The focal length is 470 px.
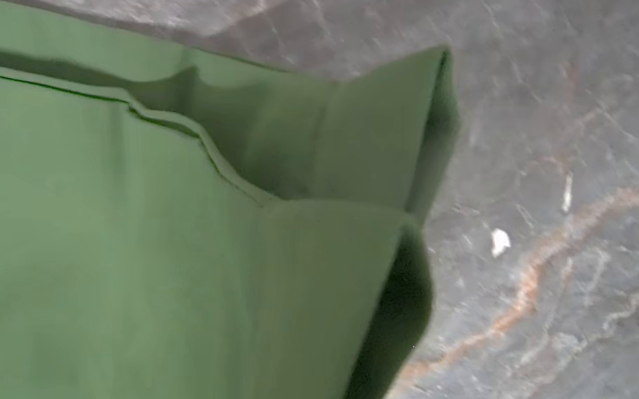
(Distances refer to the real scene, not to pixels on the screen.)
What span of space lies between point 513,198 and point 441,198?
0.030 meters

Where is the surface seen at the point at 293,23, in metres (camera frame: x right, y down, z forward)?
(-0.013, -0.074, 0.218)

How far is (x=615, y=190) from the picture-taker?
0.222m

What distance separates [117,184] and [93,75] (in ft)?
0.163

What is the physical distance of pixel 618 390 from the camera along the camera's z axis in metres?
0.221

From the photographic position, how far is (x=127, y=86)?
21.3 cm

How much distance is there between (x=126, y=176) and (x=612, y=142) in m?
0.215

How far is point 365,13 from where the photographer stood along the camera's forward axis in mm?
219

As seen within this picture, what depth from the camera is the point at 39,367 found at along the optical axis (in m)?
0.206

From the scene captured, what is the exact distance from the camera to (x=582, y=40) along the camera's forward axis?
222mm

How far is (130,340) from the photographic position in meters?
0.208

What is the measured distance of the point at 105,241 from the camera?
0.686 feet

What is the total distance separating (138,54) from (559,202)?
19.8cm

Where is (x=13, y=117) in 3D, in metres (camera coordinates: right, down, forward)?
(-0.146, -0.036, 0.209)

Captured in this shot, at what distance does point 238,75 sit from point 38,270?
12.7cm

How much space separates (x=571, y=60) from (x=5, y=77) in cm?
25.7

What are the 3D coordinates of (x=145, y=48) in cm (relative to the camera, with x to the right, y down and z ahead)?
(-8.2, -6.6, 21.3)

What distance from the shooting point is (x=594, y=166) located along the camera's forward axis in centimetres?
22.2
